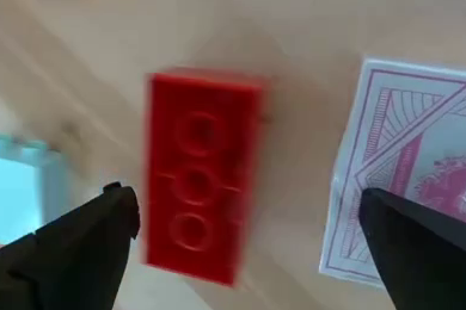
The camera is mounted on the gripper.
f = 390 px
Q1. If you rotated the image a half turn, which side of the red brick at (198, 188) would the card at (464, 188) be on, right or left?
A1. left

Q2. Is a rightward sweep from the image centre the one that risks meeting the pale green brick at (11, 194)?
A2. no

Q3. To slide the card at (464, 188) toward the pale green brick at (11, 194), which way should I push it, right or left, from the camera's view?
A3. left

